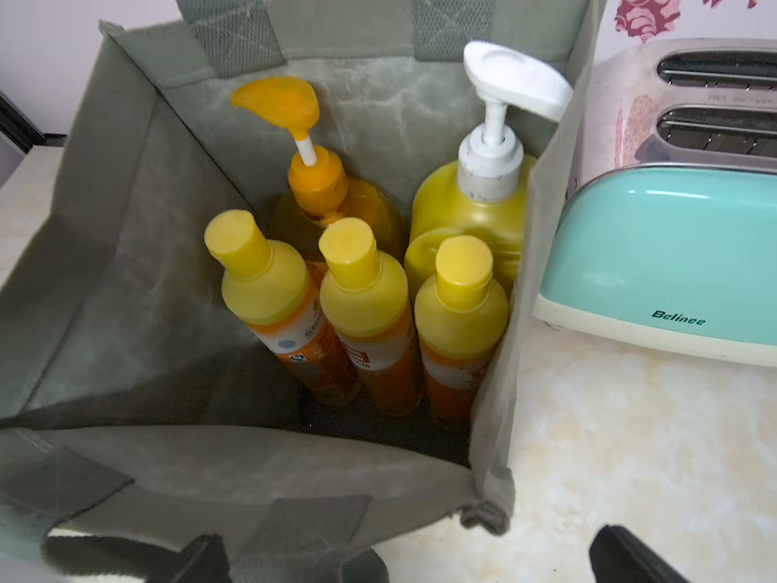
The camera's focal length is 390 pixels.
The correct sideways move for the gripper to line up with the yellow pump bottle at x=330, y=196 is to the left.
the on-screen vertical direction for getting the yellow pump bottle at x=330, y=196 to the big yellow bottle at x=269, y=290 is down
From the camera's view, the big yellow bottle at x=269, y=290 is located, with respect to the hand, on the left.
